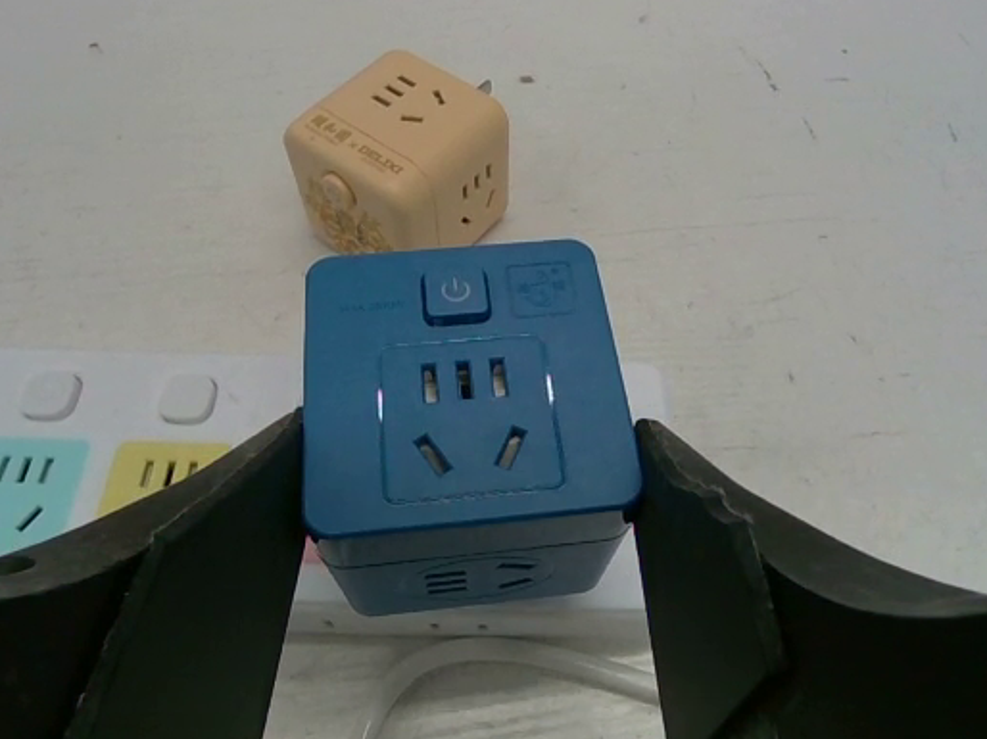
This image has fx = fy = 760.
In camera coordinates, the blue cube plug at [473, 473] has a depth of 12.8cm.
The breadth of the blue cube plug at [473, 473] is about 5.7cm.
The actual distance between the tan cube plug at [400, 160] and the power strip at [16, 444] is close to 14.2cm.
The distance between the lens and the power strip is 21.6cm.
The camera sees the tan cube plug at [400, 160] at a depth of 23.8cm.
